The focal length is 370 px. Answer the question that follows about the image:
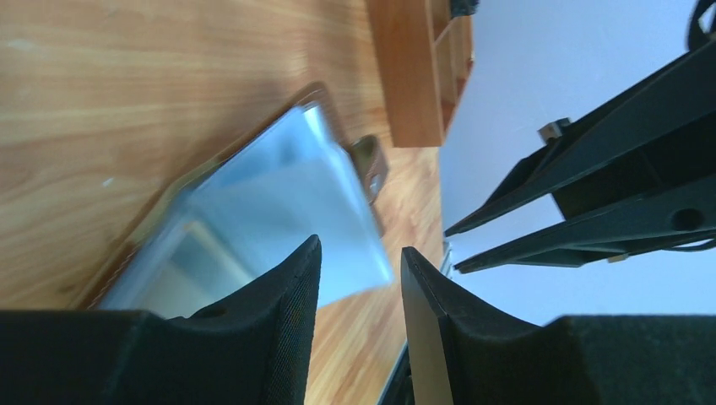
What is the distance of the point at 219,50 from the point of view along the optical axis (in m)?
0.15

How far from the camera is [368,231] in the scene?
16.8cm

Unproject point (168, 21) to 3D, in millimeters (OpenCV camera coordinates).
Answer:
(-71, -67, 131)

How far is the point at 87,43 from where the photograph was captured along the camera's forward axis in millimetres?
107

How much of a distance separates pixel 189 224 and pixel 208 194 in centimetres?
1.3

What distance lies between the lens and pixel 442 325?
0.07 m

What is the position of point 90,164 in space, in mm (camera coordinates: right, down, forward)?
(-83, -12, 109)

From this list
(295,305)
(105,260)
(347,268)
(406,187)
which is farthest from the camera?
(406,187)

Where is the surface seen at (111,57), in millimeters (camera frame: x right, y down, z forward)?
(-80, -47, 113)

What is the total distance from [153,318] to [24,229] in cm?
9.1

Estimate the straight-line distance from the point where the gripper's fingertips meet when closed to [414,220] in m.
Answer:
0.29

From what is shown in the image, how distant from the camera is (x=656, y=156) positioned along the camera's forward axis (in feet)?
0.47

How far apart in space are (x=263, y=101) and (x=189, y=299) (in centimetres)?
10.1

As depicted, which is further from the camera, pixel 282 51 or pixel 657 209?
pixel 282 51

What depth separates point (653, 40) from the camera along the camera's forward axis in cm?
45.2

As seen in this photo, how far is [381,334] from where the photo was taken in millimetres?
343

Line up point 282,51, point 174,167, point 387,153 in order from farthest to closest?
point 387,153 > point 282,51 > point 174,167

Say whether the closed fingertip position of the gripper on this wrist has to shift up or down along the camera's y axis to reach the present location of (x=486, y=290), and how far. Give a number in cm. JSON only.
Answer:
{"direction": "down", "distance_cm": 13.8}

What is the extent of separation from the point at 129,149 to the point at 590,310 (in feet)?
2.28

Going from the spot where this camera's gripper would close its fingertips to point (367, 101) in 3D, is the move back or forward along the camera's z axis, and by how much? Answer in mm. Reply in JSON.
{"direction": "forward", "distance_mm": 151}

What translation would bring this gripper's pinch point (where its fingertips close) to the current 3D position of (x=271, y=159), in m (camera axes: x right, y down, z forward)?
(-0.037, -0.038, 0.000)

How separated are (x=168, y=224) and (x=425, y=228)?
1.296 ft

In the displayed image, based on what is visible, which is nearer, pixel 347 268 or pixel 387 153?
pixel 347 268

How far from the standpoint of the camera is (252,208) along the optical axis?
147mm

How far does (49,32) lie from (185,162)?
54mm

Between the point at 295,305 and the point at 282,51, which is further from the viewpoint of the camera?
the point at 282,51

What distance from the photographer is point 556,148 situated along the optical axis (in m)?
0.17
